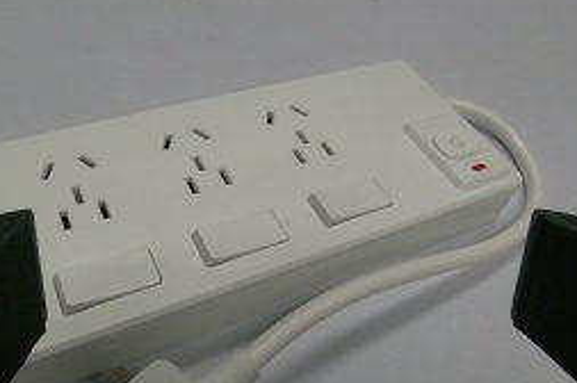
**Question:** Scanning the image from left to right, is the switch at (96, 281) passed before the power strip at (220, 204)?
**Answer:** Yes

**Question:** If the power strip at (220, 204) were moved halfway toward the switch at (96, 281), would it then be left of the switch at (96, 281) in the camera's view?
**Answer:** No

